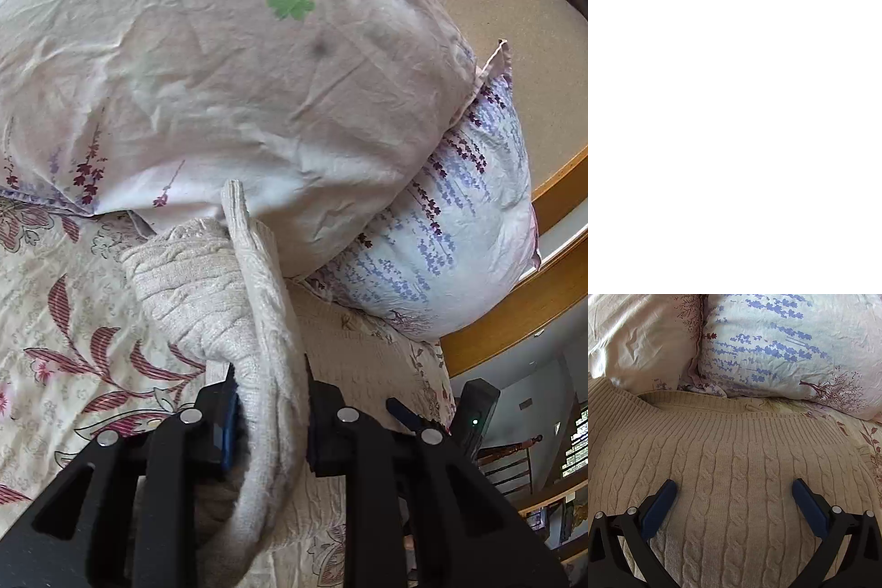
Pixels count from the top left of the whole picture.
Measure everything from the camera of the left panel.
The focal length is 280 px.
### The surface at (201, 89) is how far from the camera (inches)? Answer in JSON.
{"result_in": 4.1}

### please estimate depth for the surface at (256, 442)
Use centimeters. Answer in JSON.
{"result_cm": 7.6}

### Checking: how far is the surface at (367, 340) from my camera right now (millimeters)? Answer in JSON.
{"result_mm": 382}

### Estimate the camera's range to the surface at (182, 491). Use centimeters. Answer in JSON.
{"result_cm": 4.6}

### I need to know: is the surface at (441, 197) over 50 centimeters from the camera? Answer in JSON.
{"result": false}

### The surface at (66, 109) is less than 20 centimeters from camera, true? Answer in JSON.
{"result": true}

